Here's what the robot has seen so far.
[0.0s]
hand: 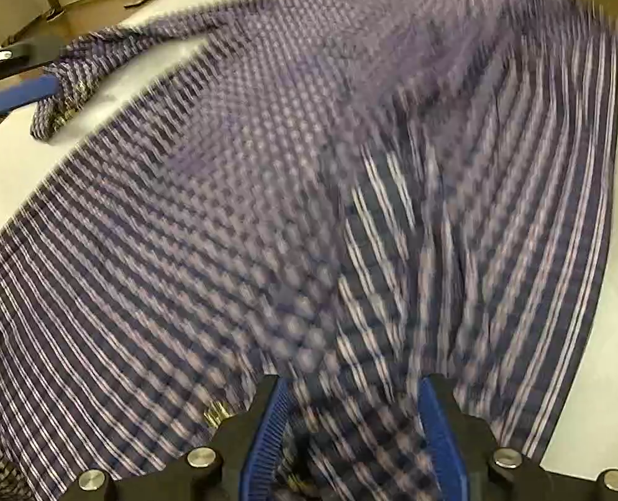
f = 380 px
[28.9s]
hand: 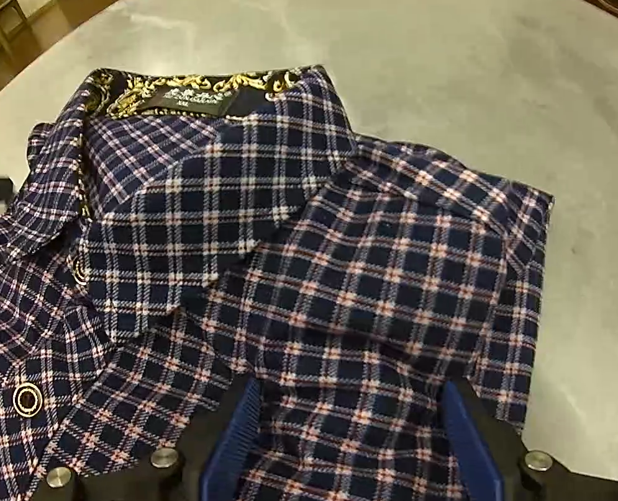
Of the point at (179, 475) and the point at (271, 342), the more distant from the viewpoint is the point at (271, 342).
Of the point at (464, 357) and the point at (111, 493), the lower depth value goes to the point at (111, 493).
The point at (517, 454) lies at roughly 0.071 m from the camera.
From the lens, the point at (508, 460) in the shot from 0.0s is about 0.062 m away.
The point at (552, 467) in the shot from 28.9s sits 0.061 m from the camera.
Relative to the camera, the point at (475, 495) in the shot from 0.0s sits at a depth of 0.057 m.
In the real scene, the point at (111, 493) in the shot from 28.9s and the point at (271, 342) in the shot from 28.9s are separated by 0.094 m, point to point.
